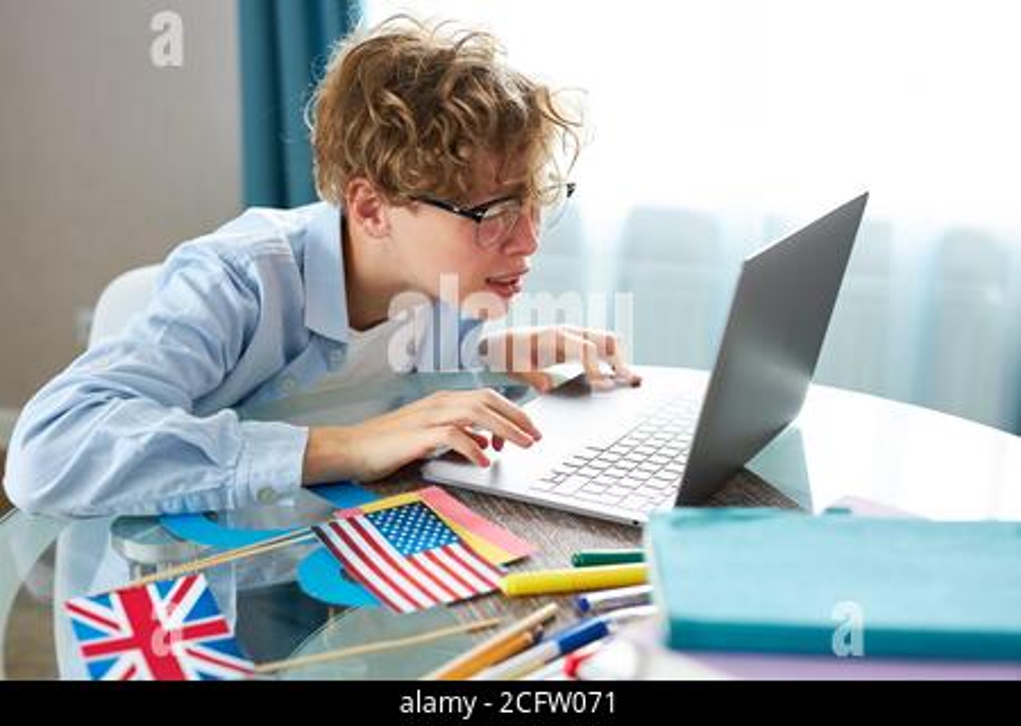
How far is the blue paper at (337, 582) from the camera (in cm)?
96.6
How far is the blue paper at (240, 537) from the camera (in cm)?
108.6
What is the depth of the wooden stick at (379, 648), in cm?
87.3
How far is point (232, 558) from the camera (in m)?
1.029
